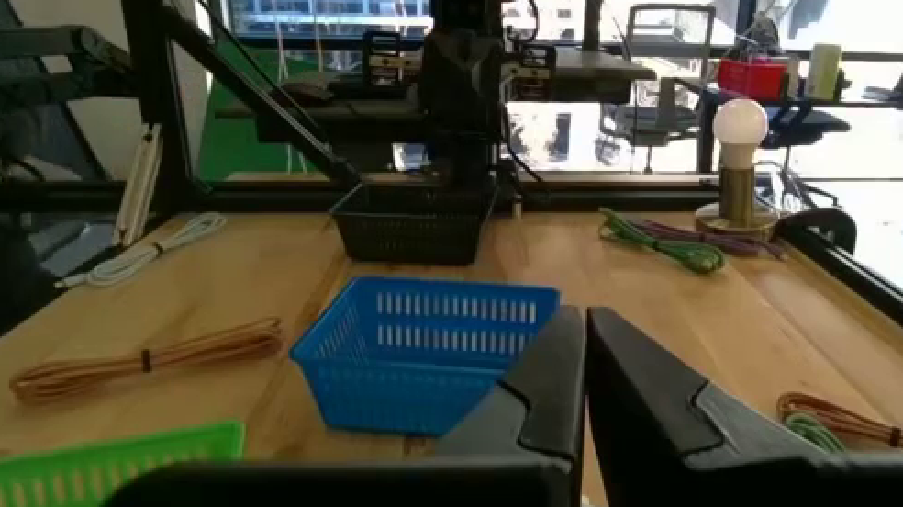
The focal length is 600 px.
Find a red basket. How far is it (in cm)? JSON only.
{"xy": [753, 78], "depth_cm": 237.5}
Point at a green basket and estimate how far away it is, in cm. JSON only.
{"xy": [19, 502], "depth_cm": 25.3}
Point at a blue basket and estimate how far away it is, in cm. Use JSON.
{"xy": [423, 320], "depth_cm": 44.1}
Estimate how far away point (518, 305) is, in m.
0.432
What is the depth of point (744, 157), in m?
0.674
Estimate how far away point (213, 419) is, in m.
0.370
